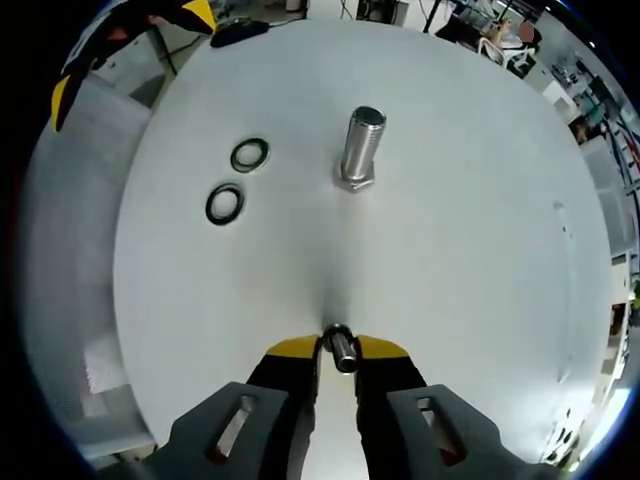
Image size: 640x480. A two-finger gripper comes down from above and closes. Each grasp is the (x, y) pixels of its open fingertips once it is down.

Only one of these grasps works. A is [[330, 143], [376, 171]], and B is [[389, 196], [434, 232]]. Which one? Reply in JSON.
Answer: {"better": "A", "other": "misses"}

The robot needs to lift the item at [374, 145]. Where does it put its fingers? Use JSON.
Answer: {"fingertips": [[329, 141], [390, 160]]}

